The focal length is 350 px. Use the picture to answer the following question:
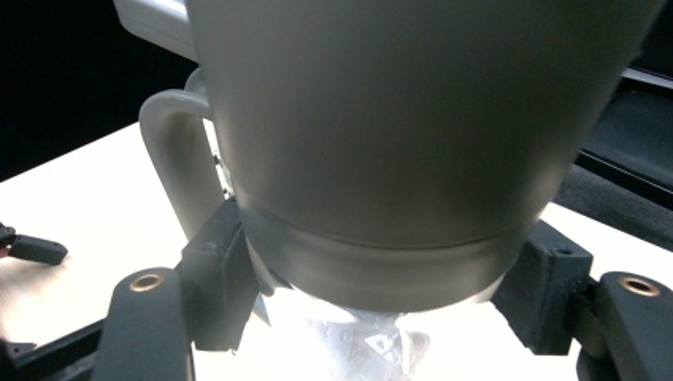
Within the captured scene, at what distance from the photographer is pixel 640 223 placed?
125.3 centimetres

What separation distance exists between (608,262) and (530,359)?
6.01 inches

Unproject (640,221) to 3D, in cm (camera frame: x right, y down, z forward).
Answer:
(111.8, 11.5, 125.6)

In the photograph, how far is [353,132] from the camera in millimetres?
42

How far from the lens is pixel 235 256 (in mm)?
75

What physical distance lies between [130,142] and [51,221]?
15.1 cm

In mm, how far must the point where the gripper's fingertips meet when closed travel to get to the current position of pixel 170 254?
298

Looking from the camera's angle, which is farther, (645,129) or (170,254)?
(645,129)

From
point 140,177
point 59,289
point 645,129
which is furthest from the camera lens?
point 645,129

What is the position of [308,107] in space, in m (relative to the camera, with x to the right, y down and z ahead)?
(-0.003, -0.010, 0.042)

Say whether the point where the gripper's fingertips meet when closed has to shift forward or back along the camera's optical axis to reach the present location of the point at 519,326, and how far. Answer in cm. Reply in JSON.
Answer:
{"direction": "back", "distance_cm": 3.3}

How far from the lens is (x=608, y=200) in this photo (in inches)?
52.57

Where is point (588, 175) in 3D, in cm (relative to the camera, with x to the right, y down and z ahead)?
(106.0, -6.2, 143.9)

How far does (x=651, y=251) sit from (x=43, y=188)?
2.261 ft

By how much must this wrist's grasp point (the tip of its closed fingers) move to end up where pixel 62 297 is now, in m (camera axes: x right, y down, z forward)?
(-0.258, 0.091, 0.200)

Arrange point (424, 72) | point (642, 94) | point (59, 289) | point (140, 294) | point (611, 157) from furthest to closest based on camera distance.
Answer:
point (642, 94) > point (611, 157) > point (59, 289) > point (140, 294) > point (424, 72)

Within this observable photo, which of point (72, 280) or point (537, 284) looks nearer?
point (537, 284)

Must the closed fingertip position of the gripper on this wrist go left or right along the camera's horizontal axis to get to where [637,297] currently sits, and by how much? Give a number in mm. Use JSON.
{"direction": "right", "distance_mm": 45}

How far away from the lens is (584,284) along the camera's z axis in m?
0.071

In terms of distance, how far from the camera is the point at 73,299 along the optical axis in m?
0.310

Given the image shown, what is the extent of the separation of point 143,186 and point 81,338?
406mm

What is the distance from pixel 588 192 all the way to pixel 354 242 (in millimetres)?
1650

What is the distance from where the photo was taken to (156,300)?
60 millimetres

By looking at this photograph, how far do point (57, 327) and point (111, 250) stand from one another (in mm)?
82

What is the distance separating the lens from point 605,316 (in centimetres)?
6.1

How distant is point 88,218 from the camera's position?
0.381 metres

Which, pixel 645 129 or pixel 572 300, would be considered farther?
pixel 645 129
